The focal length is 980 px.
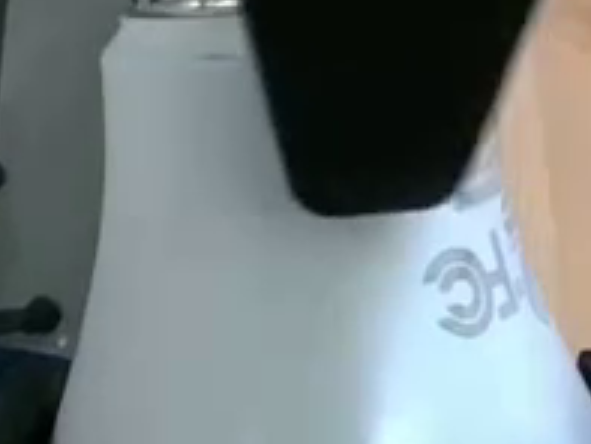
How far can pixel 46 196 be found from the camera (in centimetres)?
189.9

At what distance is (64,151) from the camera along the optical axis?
1.899 meters

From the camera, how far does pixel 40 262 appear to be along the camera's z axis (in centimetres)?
184.7

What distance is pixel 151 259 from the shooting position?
7.7 centimetres

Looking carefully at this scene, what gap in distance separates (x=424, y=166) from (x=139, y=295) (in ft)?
0.084

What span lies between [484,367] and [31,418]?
0.134ft

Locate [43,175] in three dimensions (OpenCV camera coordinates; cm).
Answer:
(-50.7, -9.3, 191.9)

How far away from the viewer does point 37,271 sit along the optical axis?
6.050ft

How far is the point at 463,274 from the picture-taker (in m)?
0.077

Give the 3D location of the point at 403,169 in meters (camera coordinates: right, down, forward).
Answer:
(0.007, -0.004, 0.068)

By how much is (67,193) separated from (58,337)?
0.953ft

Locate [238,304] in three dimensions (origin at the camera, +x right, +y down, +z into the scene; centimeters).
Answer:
(-0.4, 0.6, 7.4)

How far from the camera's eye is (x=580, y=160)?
15.01 inches

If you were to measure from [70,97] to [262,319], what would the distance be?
6.379ft

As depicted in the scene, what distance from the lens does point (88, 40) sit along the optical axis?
6.442ft

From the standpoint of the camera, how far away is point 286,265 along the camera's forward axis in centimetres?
7.3

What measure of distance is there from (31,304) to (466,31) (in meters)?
1.811
